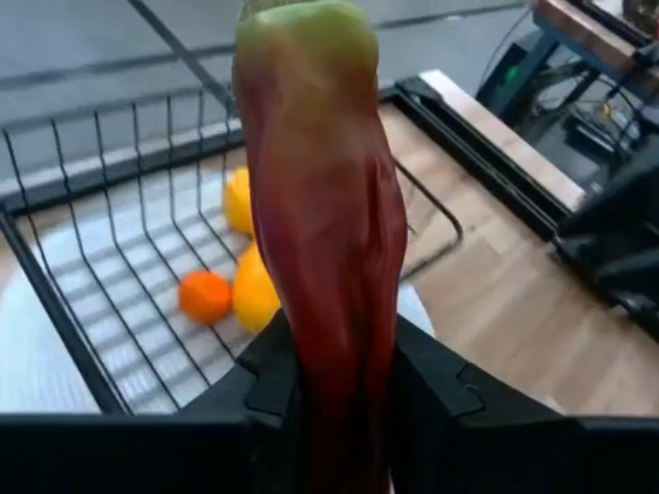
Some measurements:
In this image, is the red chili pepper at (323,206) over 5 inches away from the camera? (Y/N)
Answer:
N
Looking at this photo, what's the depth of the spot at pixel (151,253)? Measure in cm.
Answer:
About 38.9 centimeters
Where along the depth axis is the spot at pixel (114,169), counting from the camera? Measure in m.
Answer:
About 0.421 meters
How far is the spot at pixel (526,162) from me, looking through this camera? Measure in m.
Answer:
About 0.713 meters
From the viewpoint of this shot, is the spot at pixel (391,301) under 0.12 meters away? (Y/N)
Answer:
Y
